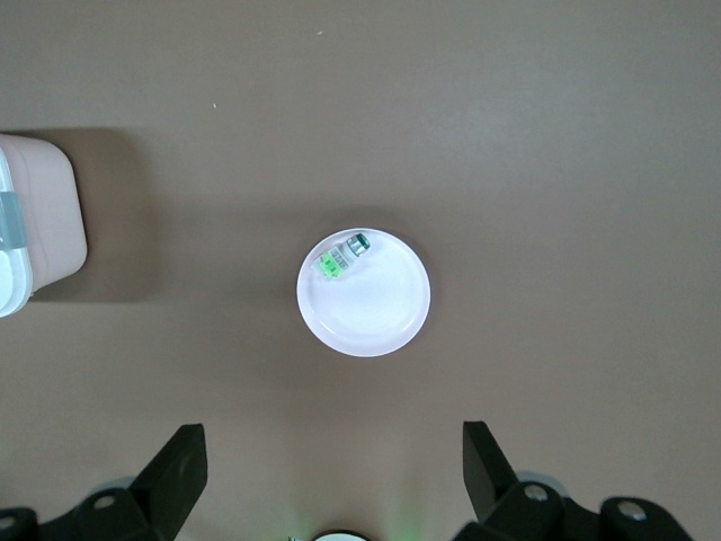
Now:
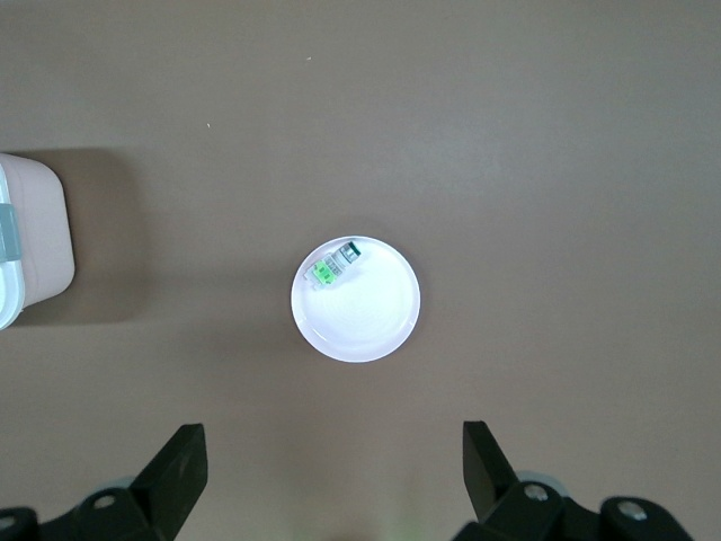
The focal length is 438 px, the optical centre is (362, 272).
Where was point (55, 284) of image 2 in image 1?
[67, 266]
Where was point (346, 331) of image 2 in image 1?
[353, 324]
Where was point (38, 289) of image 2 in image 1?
[49, 271]
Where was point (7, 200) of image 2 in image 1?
[10, 187]
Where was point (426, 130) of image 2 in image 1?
[445, 115]
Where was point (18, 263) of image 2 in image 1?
[24, 250]
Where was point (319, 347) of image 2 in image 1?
[325, 340]
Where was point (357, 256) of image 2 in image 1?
[365, 249]
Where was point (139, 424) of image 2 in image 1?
[151, 400]
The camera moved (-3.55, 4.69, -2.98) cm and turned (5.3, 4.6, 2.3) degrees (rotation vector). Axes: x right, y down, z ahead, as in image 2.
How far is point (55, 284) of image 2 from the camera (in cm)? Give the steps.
In image 1: (67, 266)
Lens distortion: small
Without the rotation = (67, 266) rotated by (-5.3, -4.6, -2.3) degrees = (12, 321)
Disparity in x = 12 - 55 = -43 px
Pixels from centre = 12 - 362 = -350 px
Depth = (focal length × move right - pixels from centre × move ahead) / disparity = (438 × (-3.55) - (-350) × (-2.98)) / (-43) = (-1554.9 - 1043) / (-43) = -2597.9 / (-43) = 60.4 cm
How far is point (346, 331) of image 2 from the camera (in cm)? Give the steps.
In image 1: (353, 324)
Lens distortion: small
Without the rotation = (353, 324) rotated by (-5.3, -4.6, -2.3) degrees = (320, 367)
Disparity in y = 367 - 331 = 36 px
Pixels from centre = 367 - 272 = 95 px
Depth = (focal length × move down - pixels from centre × move ahead) / disparity = (438 × 4.69 - 95 × (-2.98)) / 36 = (2054.22 - (-283.1)) / 36 = 2337.32 / 36 = 64.9 cm
